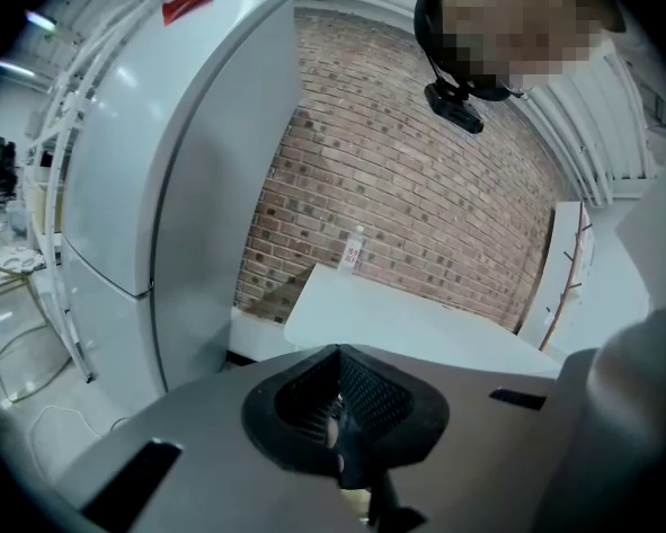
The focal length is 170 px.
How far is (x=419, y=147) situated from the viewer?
70.9 cm

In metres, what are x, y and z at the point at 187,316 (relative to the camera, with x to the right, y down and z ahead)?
(-0.431, 0.150, 0.408)

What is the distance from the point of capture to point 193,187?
290 millimetres

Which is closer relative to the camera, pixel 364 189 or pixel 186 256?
pixel 186 256

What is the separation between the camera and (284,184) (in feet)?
2.387

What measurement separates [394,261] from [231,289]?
2.602ft

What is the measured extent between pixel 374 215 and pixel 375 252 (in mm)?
180

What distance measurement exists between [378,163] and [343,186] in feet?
0.683

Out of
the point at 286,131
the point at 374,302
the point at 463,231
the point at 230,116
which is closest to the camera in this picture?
the point at 230,116

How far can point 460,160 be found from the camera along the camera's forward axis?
725 mm

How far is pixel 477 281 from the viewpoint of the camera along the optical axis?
2.878 ft

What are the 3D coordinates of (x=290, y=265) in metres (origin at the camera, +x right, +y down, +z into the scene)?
(-0.207, -0.005, 0.806)

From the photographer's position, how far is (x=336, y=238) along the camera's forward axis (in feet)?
2.595

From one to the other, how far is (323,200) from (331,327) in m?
0.613

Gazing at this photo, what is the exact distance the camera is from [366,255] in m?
0.814

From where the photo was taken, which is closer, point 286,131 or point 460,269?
point 286,131

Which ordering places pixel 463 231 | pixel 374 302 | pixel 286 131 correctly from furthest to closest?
1. pixel 463 231
2. pixel 286 131
3. pixel 374 302

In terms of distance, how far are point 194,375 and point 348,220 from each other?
3.063 feet

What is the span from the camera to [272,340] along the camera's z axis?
2.834ft

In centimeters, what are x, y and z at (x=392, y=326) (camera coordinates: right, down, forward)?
(15.2, 15.4, 41.0)

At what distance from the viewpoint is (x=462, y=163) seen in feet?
2.393

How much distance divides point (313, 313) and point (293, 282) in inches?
20.28

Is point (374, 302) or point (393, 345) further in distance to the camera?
point (374, 302)
